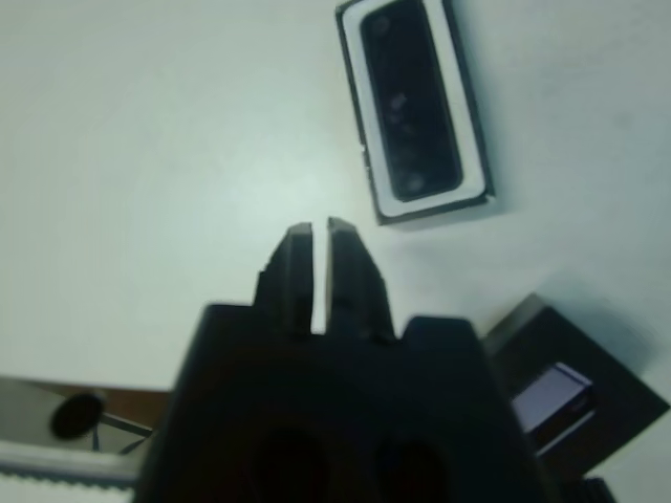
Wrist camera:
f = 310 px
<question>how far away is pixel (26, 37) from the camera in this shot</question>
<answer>Estimated at 29.0 centimetres.</answer>
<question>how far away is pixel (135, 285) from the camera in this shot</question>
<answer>Estimated at 23.9 centimetres.</answer>
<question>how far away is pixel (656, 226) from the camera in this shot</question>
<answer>Estimated at 12.1 centimetres.</answer>
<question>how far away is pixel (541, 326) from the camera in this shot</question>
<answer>Estimated at 11.9 centimetres.</answer>
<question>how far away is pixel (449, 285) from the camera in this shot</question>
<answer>Estimated at 15.3 centimetres.</answer>
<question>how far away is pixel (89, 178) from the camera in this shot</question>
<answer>Estimated at 25.6 centimetres.</answer>
